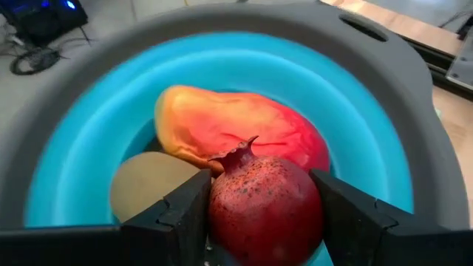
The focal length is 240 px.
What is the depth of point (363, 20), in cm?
14.7
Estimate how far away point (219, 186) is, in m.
0.09
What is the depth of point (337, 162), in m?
0.14
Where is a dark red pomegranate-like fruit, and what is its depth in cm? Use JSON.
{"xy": [264, 207], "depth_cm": 7.7}
